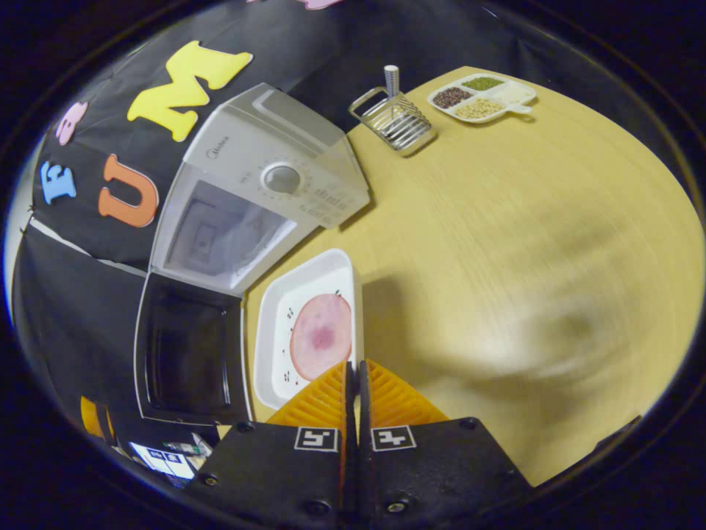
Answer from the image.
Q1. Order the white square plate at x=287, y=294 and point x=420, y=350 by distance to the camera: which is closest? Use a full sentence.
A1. Between the white square plate at x=287, y=294 and point x=420, y=350, the one that comes first in depth is point x=420, y=350.

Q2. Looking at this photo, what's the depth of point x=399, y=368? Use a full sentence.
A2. Point x=399, y=368 is at a depth of 20.6 cm.

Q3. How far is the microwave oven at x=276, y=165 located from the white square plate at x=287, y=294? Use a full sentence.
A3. The distance of the microwave oven at x=276, y=165 from the white square plate at x=287, y=294 is about 16.7 cm.

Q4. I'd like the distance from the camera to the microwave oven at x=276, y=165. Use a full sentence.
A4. The distance from the camera to the microwave oven at x=276, y=165 is 21.8 cm.

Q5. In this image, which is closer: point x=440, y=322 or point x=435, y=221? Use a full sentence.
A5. When point x=440, y=322 and point x=435, y=221 are compared by distance to the camera, the closer is point x=440, y=322.

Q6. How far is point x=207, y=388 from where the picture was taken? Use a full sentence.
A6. Point x=207, y=388 lies at roughly 31.3 cm from the camera.

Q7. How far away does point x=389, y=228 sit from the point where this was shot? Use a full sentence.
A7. From the look of it, point x=389, y=228 is 28.4 cm from the camera.

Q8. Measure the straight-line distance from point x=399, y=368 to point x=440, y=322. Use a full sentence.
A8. The straight-line distance between point x=399, y=368 and point x=440, y=322 is 6.5 cm.

